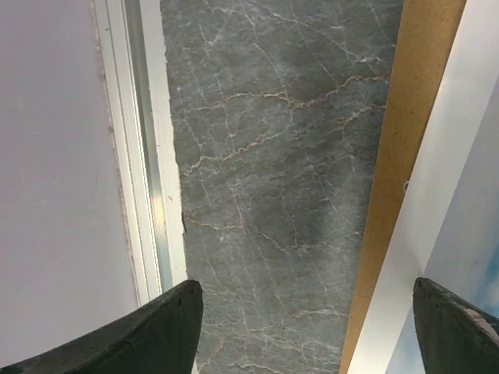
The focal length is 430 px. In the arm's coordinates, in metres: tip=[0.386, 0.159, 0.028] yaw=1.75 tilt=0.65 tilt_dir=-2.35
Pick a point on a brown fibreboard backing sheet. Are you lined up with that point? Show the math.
Brown fibreboard backing sheet: at (399, 147)
Spot straight below the gripper: (328, 265)
Offset right in the image ≈ 0.026 m
Offset up in the image ≈ 0.048 m
Image right, in the arm's axes = (cos(yaw), sin(yaw)) = (cos(1.75), sin(1.75)) = (-0.178, 0.984)
Image up, in the arm's axes = (-sin(yaw), cos(yaw)) = (-0.984, -0.178)
Move = offset right * image right + offset up * image up = 0.026 * (-0.178, 0.984) + 0.048 * (-0.984, -0.178) = (-0.052, 0.017) m
Target = tip + move = (0.386, 0.159) + (-0.052, 0.017) = (0.334, 0.176) m
Distance to move = sqrt((-0.052)^2 + 0.017^2) = 0.055 m
Lined up (within 0.02 m)? 0.055 >= 0.02, so no
